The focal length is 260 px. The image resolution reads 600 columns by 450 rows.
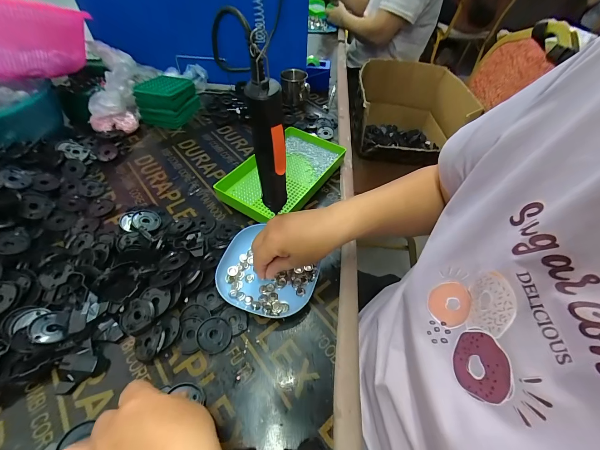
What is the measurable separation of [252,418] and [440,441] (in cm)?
19.8

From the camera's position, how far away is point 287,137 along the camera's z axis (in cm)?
58.1

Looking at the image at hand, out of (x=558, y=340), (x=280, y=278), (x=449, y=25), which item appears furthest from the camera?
(x=449, y=25)

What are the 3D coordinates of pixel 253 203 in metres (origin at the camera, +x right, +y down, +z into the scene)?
(-0.086, -0.039, 0.476)

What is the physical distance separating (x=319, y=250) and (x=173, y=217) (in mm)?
293

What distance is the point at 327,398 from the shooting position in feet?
0.992

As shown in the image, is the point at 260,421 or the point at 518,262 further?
the point at 260,421

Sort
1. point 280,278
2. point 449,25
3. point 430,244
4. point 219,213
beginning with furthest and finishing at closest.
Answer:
point 449,25, point 219,213, point 280,278, point 430,244

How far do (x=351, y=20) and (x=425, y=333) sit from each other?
125.1 centimetres

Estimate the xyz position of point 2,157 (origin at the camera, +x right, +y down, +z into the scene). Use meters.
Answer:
(-0.525, -0.120, 0.454)

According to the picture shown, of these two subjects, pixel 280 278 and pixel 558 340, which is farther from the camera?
pixel 280 278

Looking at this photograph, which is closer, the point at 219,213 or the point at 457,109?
the point at 219,213

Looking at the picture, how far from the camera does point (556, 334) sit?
15.5 centimetres

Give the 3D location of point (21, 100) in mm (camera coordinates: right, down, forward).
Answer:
(-536, -240, 493)

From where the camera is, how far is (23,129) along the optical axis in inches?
19.67

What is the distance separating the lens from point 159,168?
53.7cm

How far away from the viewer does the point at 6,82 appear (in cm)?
47.8

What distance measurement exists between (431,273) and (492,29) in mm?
2775

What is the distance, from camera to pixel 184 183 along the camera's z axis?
20.31 inches

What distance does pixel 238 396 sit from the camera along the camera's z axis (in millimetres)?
301

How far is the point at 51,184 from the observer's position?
462mm

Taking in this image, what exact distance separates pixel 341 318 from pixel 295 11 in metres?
0.681

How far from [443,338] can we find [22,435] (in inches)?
17.23
